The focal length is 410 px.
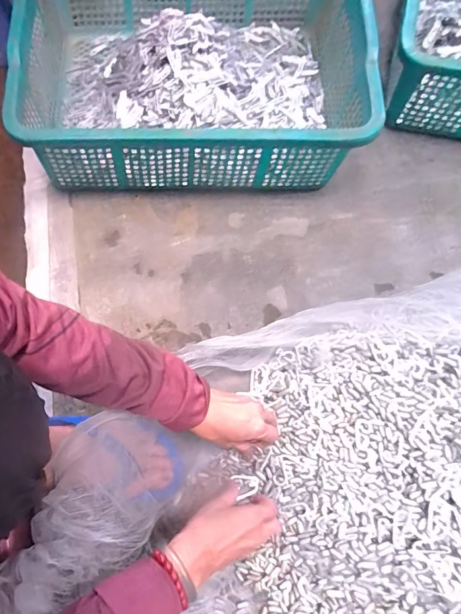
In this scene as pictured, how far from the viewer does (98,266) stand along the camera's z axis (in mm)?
600

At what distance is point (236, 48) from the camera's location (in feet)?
2.453

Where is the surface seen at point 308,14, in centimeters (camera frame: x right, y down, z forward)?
(11.3, -46.8, 83.0)

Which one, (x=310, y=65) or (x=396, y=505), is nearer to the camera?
(x=396, y=505)

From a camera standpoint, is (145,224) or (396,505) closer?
(396,505)

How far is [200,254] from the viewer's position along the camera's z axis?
0.634 m

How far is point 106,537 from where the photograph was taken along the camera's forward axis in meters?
0.344

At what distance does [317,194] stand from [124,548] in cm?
57.8

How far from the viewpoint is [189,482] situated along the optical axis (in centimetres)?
47.9

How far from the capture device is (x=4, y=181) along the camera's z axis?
2.693ft

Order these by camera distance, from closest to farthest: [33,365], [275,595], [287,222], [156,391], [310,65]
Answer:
[33,365]
[156,391]
[275,595]
[287,222]
[310,65]

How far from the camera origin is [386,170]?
731mm

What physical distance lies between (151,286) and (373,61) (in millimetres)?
409

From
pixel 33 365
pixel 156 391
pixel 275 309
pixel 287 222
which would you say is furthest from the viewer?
pixel 287 222

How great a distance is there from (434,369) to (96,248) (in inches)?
18.83

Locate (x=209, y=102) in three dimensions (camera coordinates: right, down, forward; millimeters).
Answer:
(-42, -283, 670)

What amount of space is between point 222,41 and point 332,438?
621 millimetres

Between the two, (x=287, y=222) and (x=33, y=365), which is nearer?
(x=33, y=365)

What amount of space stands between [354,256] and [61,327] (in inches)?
18.19

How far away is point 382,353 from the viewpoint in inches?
21.68

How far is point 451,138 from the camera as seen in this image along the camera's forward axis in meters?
0.768

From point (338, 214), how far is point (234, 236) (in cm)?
16.2

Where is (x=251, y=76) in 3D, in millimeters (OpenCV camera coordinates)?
(20, -340, 733)
